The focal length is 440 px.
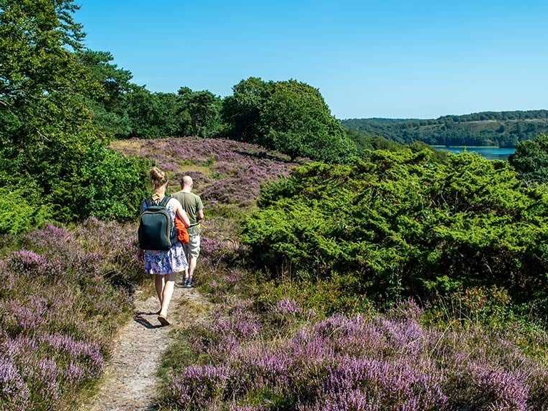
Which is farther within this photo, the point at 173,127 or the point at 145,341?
the point at 173,127

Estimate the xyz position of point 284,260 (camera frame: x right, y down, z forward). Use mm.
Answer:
(192, 978, 7944)

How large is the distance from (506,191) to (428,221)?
5.69ft

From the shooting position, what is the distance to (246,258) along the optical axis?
8842mm

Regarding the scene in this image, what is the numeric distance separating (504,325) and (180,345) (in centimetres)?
394

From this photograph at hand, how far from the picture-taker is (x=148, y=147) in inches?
1317

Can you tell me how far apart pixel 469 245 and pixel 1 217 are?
772 centimetres

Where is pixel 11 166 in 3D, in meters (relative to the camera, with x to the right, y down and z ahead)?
(-6.72, -1.00, 11.78)

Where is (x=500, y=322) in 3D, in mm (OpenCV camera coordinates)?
(2792, 1446, 5306)

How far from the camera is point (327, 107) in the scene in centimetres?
6416

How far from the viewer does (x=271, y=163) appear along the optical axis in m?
31.9

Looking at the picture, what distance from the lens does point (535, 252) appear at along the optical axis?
5.82m

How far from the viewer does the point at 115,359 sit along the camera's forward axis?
5.15 meters

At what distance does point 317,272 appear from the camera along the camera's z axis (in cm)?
740

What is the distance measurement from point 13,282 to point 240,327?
288cm

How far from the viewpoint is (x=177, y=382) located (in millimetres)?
4096

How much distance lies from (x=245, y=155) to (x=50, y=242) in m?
27.9

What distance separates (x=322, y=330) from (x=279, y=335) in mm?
503

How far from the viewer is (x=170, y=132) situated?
62.7 m

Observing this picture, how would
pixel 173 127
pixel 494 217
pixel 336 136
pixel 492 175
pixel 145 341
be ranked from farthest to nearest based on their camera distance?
pixel 173 127, pixel 336 136, pixel 492 175, pixel 494 217, pixel 145 341

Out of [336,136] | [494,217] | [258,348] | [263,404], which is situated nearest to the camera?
[263,404]

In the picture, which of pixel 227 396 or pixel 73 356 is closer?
pixel 227 396

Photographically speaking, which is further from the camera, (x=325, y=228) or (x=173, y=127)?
(x=173, y=127)
